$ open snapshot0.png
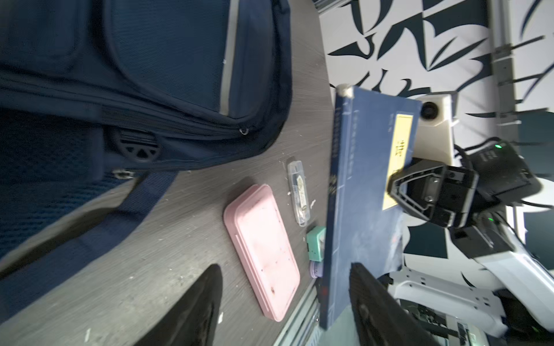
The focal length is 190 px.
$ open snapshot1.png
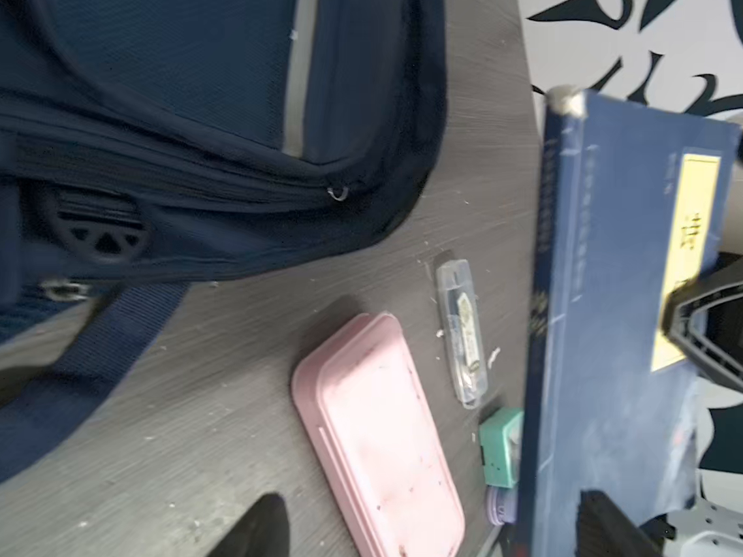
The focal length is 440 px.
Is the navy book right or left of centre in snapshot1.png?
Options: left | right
right
